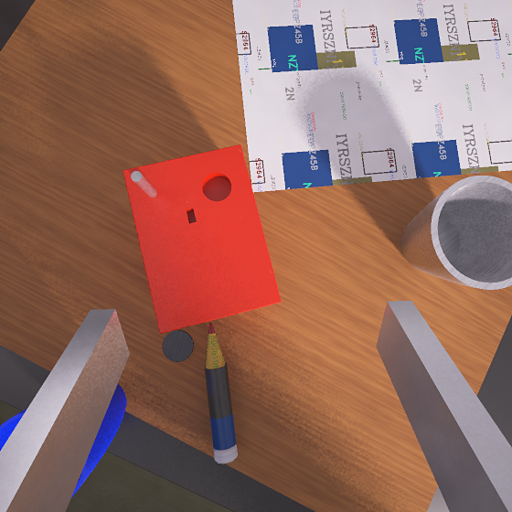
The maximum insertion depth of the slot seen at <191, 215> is 7mm.
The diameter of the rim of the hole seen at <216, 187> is 17mm.
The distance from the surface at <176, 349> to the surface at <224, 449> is 73mm.
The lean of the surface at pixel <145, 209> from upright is 90°.
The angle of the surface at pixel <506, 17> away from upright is 90°.
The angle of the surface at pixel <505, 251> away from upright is 11°.
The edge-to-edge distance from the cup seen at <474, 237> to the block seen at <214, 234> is 95mm.
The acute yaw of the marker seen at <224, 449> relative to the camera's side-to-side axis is 83°.
